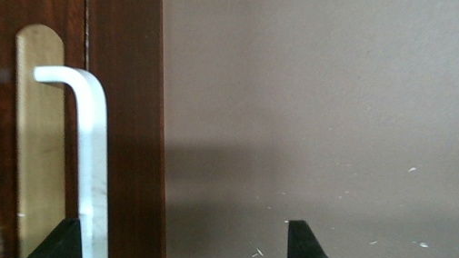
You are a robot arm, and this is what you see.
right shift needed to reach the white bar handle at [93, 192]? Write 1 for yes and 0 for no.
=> 0
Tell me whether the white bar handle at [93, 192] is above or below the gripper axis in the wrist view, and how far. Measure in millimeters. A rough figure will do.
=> 20 up
